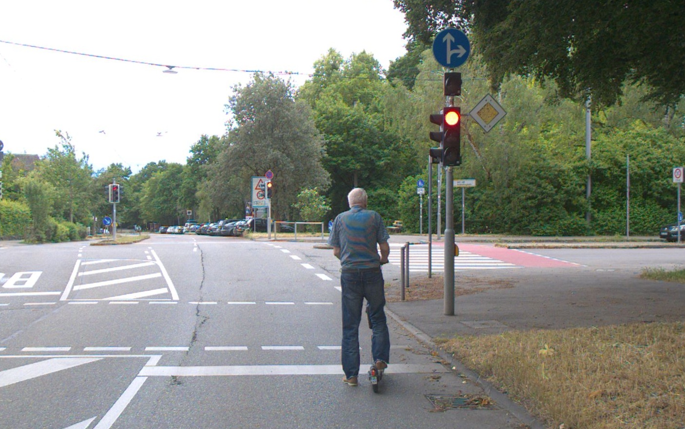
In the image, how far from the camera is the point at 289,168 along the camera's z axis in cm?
5058

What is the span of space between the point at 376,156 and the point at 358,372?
5494cm

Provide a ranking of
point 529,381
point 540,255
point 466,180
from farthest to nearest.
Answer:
point 466,180, point 540,255, point 529,381

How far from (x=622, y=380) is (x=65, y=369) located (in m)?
5.28

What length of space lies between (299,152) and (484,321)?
40.9 meters

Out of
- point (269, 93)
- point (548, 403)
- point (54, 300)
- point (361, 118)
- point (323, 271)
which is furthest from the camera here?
point (361, 118)

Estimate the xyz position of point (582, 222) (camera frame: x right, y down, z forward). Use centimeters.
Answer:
(1305, 43, 4318)

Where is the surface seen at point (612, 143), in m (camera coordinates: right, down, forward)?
(15.27, -3.81, 45.01)

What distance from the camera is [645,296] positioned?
14.0 metres

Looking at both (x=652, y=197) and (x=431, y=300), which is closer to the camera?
(x=431, y=300)

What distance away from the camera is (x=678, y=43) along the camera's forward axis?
16.8 metres

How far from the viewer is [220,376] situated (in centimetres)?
763

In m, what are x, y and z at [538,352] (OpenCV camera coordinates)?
(1.88, 1.26, 7.57)

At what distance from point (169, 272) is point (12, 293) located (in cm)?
511

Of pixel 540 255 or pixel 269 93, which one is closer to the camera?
pixel 540 255

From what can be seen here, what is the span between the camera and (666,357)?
6.97 metres

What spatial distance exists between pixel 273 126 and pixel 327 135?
991 centimetres

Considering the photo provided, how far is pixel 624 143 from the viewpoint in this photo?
44558 millimetres

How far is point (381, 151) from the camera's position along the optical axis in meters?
61.9

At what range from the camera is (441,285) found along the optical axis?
17656 millimetres

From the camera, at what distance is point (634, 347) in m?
7.46

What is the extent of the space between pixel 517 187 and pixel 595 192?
462 centimetres

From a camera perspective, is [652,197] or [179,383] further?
[652,197]
